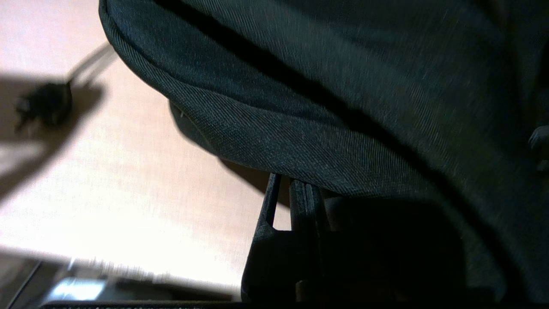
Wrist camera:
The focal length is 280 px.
1. Is the surface at 54,139 at less than 40 cm from the camera?
[A] No
[B] Yes
[B]
2. Work out how far the surface at 156,105 is from the surface at 127,219.
[A] 4.7 cm
[B] 19.4 cm
[C] 9.6 cm
[D] 2.3 cm
[C]
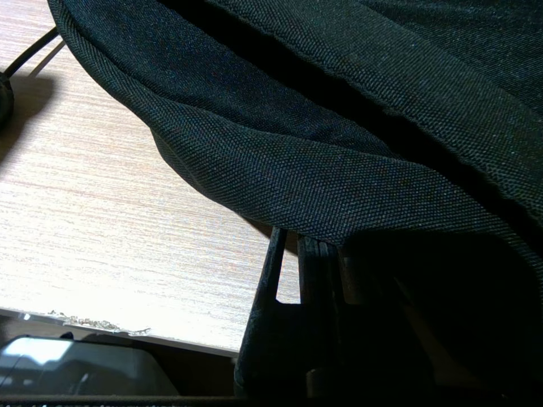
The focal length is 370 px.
3. Is the surface at 222,237 at less than 30 cm from the camera?
[A] No
[B] Yes
[B]
4. Work out how far the surface at 85,200 is from the surface at 91,323.
[A] 14.6 cm
[B] 7.0 cm
[B]
